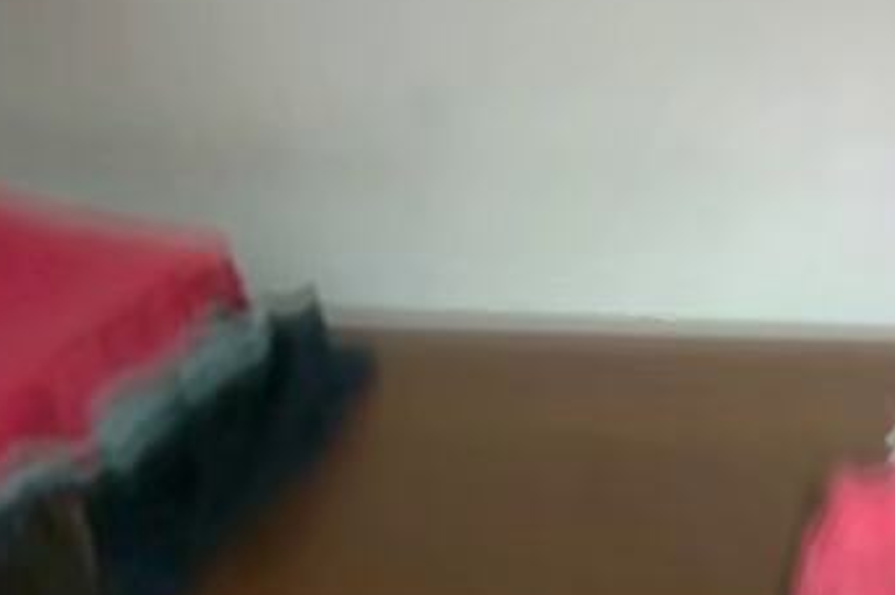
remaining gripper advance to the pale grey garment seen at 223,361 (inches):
12.8
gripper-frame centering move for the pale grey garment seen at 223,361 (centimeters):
left: 16.5 and down: 21.0
